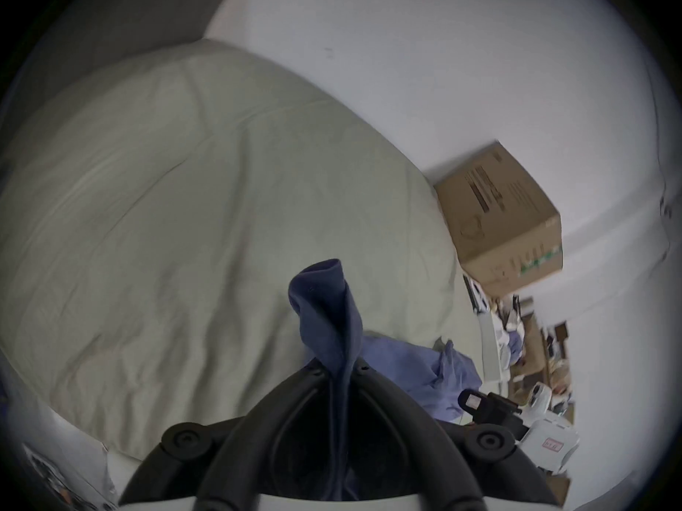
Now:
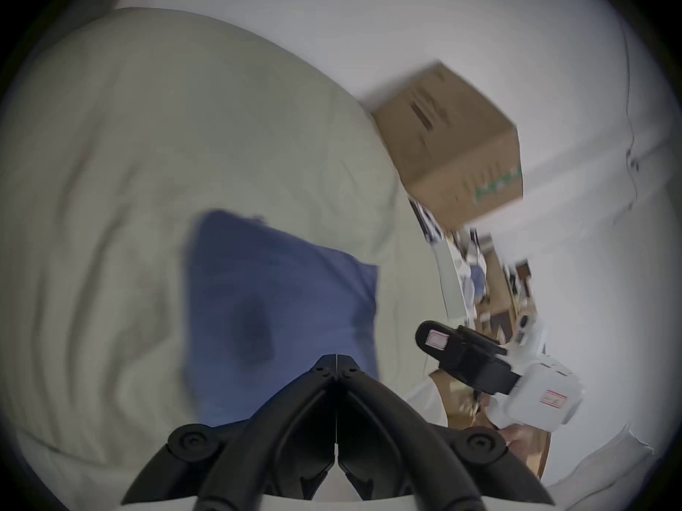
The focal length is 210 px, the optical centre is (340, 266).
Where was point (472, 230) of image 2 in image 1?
[515, 296]
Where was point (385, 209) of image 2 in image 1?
[446, 292]
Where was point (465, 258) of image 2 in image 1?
[505, 326]
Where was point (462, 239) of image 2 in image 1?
[505, 305]
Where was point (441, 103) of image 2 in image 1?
[496, 182]
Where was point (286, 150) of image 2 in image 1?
[383, 249]
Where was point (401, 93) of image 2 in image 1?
[460, 167]
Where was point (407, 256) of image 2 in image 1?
[458, 331]
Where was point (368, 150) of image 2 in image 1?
[434, 233]
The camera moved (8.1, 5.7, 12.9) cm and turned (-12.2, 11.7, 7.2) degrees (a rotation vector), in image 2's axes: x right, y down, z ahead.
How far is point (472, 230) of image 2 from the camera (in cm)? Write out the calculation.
Match in image 1: (515, 296)
Lens distortion: too large to triangulate
Estimated depth ≈ 139.9 cm
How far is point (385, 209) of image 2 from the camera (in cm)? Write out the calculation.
Match in image 1: (446, 292)
Lens distortion: too large to triangulate
Estimated depth ≈ 50.4 cm
